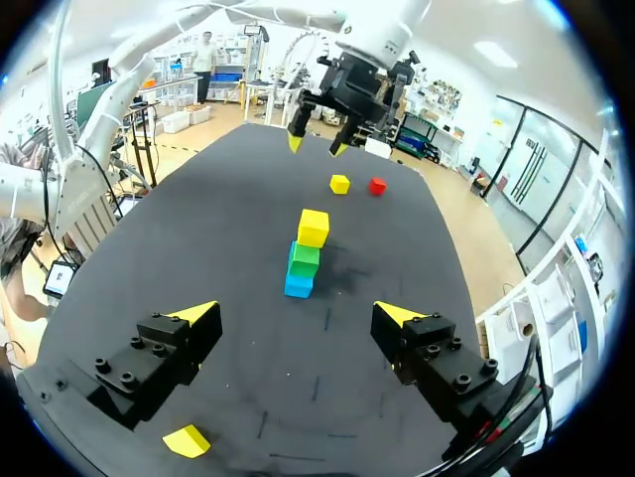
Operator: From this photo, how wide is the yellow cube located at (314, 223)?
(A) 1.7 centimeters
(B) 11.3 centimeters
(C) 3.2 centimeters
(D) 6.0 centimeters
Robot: (C)
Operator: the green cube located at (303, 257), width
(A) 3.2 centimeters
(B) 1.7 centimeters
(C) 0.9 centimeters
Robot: (A)
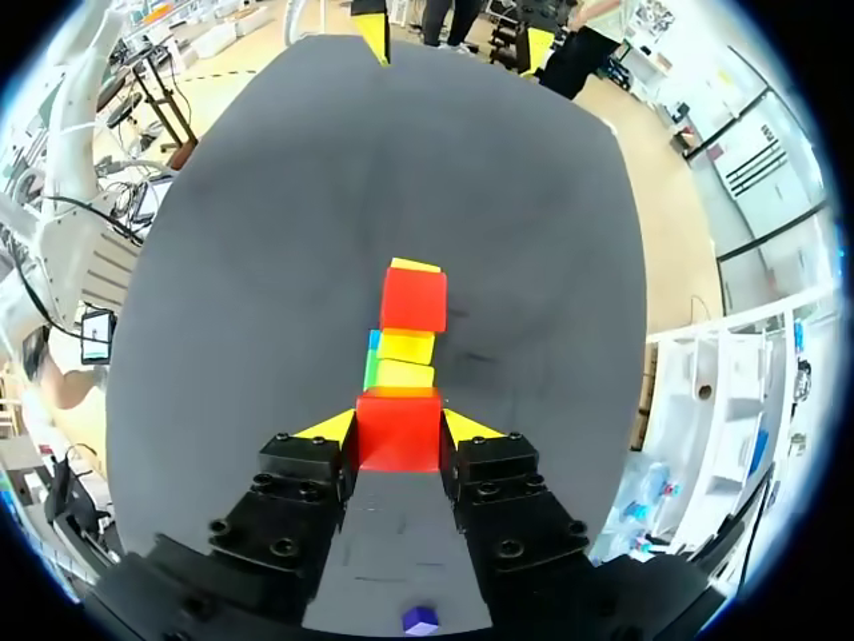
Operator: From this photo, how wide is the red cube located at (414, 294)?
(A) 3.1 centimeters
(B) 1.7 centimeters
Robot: (A)
